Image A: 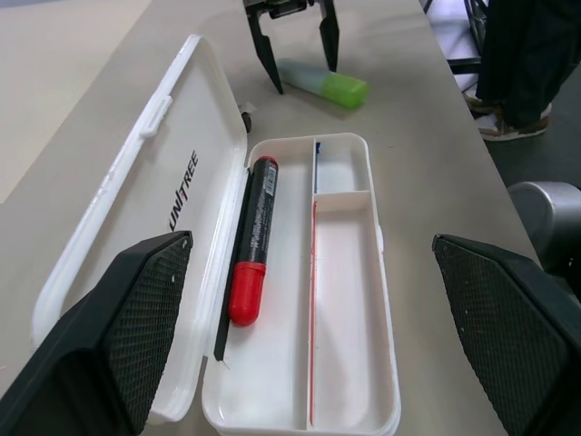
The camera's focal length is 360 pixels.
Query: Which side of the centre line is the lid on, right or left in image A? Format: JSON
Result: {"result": "left"}
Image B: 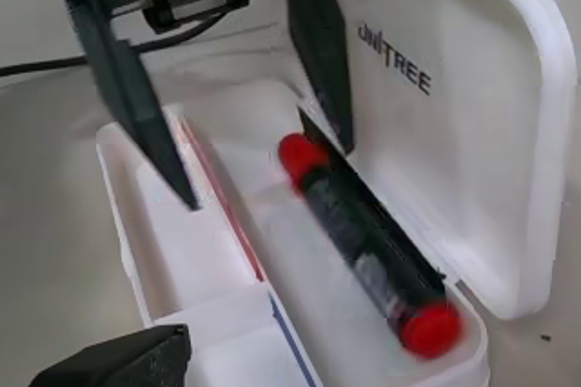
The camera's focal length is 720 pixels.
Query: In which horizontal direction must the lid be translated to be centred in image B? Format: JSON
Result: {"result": "left"}
